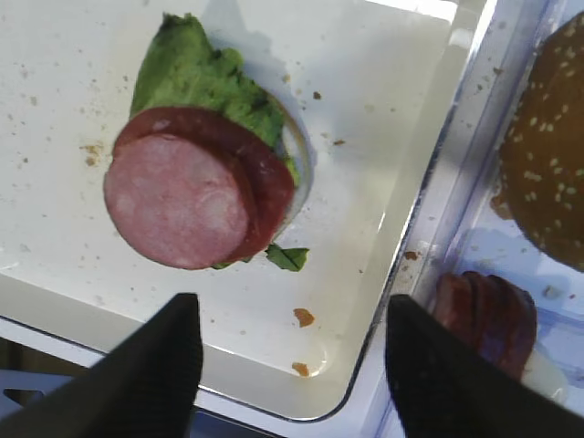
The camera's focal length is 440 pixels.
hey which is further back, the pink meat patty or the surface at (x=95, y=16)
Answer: the surface at (x=95, y=16)
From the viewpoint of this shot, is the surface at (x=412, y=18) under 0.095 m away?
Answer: nope
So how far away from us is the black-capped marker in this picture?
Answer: can't see any black-capped marker
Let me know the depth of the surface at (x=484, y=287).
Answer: 0.186 m
